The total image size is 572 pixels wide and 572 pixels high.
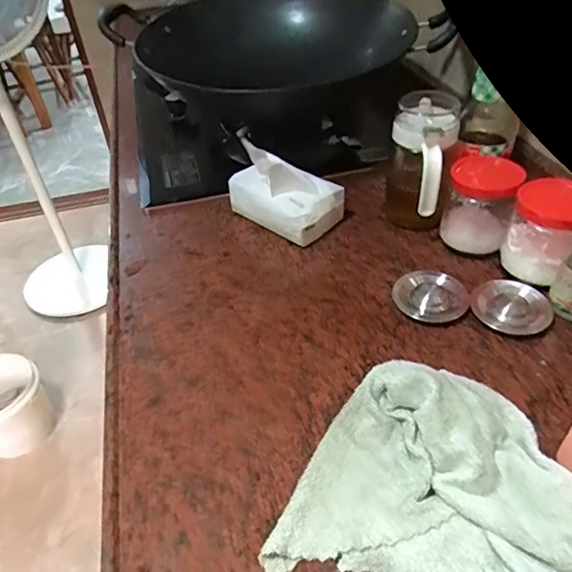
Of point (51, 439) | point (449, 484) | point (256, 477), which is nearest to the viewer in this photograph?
point (449, 484)

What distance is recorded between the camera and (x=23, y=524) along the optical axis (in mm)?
1240

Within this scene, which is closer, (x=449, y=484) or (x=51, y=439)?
(x=449, y=484)

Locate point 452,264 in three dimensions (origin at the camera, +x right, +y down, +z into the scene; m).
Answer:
(0.216, -0.028, 0.647)

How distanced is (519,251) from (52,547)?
1.161m

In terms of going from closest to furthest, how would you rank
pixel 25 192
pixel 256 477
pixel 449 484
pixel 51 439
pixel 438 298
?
pixel 449 484 < pixel 256 477 < pixel 438 298 < pixel 51 439 < pixel 25 192

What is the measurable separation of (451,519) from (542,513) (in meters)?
0.064

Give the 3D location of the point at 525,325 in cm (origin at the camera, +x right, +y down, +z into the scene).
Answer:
(26.2, 4.3, 54.5)

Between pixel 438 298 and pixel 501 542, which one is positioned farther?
pixel 438 298

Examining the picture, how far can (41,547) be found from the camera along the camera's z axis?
1148 mm

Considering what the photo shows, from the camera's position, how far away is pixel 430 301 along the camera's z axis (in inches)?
22.71

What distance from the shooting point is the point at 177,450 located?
1.512 ft

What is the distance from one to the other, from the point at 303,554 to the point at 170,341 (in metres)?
0.271

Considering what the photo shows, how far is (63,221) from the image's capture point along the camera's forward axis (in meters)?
2.138

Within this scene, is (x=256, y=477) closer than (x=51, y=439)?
Yes

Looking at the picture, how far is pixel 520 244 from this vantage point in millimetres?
581

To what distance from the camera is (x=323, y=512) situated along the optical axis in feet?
1.331

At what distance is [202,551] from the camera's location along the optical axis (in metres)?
0.394

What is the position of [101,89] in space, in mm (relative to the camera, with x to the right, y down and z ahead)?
(-750, -798, 2027)

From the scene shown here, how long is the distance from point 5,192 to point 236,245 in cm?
218.7

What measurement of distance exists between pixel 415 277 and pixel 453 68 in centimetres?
47.8

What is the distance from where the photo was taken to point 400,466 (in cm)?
41.3

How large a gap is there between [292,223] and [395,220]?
0.151 m
